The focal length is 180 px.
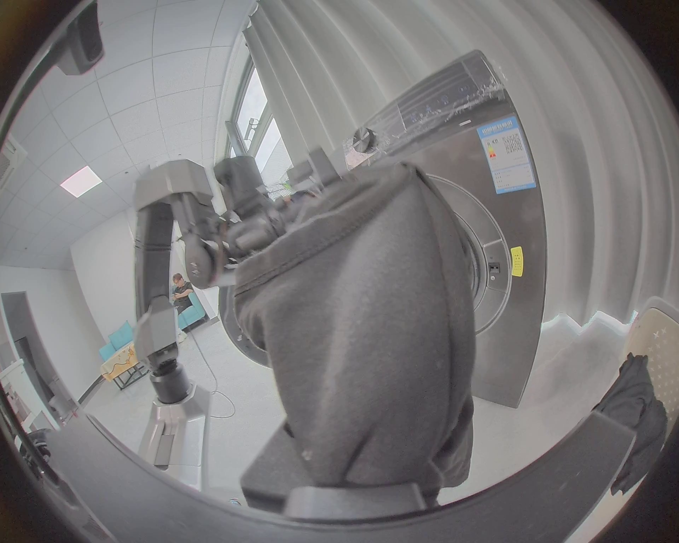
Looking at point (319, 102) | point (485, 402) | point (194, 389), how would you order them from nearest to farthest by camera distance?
point (194, 389), point (485, 402), point (319, 102)

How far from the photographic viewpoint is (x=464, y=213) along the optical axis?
0.960 ft

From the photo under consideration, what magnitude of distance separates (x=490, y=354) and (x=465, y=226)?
321 mm

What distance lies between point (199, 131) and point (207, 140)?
12.54 inches

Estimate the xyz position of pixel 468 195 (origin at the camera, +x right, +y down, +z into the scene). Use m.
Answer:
(0.226, -0.134, 0.268)

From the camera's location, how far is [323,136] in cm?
92.3

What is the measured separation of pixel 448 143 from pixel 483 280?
26.8cm

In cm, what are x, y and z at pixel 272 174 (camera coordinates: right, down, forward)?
(-85.5, -123.4, 208.1)

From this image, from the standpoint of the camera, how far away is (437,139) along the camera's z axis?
254 mm

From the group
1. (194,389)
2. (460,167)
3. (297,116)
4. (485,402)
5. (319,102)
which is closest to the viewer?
(460,167)

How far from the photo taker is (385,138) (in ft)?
1.057

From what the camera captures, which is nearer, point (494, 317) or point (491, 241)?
point (491, 241)

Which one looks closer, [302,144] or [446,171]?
[446,171]

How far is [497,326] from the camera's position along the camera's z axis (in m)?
0.315

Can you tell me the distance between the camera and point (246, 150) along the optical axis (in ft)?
7.189

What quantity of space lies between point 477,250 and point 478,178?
135mm

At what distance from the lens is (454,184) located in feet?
0.911

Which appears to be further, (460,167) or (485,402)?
(485,402)

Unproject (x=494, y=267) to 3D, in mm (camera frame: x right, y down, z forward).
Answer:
(296, -7, 287)

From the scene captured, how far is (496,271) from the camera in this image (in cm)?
28.5

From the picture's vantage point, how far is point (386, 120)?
0.995 feet

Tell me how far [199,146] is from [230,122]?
73.5cm

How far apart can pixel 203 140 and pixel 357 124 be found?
10.343 feet
